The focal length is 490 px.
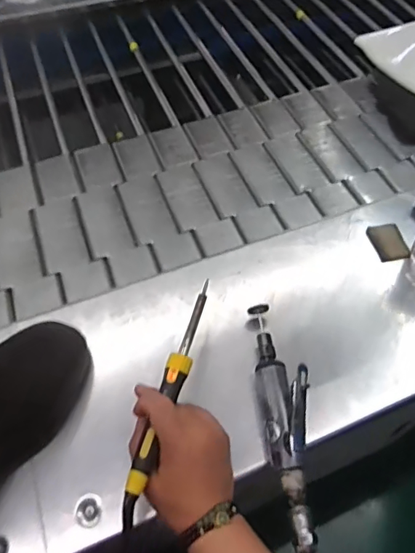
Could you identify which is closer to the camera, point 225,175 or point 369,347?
point 369,347

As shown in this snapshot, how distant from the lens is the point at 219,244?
0.699 metres

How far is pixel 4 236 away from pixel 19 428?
0.310 m

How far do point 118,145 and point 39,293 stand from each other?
30.0 cm

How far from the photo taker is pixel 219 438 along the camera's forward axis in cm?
47.9

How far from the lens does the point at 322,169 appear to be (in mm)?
781

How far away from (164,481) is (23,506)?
0.152 metres

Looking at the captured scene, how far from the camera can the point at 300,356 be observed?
0.575 metres

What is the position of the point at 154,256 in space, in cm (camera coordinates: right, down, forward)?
(-7.4, -3.1, 69.3)

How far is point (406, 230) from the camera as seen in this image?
67.1 cm

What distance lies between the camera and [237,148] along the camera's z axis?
82.2cm

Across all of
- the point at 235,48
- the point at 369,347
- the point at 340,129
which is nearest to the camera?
the point at 369,347

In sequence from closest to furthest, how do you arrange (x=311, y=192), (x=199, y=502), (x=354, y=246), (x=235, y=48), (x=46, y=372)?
1. (x=199, y=502)
2. (x=46, y=372)
3. (x=354, y=246)
4. (x=311, y=192)
5. (x=235, y=48)

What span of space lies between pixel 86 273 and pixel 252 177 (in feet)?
0.983

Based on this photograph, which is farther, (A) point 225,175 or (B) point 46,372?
(A) point 225,175

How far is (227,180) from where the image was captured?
775 millimetres

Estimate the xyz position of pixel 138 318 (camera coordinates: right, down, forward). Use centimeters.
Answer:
(-8.1, 4.6, 59.9)

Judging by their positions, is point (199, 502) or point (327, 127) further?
point (327, 127)

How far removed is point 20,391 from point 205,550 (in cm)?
22.9

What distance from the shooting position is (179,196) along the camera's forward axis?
2.477 feet

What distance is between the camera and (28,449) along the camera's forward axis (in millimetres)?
519

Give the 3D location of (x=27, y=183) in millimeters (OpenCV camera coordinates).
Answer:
(-283, -149, 772)

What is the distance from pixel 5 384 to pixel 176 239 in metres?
0.298
